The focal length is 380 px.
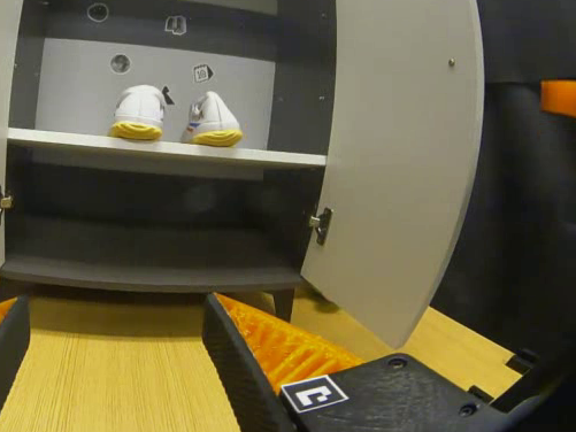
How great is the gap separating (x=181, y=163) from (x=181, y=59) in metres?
0.240

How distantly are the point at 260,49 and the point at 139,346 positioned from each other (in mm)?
675

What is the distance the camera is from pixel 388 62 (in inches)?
16.90

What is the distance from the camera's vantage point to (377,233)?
1.554 feet

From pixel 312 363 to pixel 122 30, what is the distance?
0.711 metres

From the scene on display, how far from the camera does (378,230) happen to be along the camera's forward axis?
471 mm

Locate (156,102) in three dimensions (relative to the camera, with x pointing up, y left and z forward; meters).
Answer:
(0.172, 0.171, 0.445)

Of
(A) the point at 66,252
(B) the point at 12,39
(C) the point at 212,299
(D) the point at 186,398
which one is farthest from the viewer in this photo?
(A) the point at 66,252

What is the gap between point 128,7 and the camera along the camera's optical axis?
546 mm

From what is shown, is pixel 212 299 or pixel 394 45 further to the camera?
pixel 394 45

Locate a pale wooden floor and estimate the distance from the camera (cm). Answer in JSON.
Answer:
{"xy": [112, 415], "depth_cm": 36.2}

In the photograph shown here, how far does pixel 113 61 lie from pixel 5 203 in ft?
1.288

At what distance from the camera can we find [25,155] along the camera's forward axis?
0.512 metres

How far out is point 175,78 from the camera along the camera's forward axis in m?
0.651

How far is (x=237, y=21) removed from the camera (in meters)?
0.652

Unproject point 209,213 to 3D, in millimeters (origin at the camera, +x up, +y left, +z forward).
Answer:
(7, 167, 778)

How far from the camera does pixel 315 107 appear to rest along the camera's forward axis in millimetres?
595

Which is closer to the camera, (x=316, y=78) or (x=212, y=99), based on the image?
(x=212, y=99)
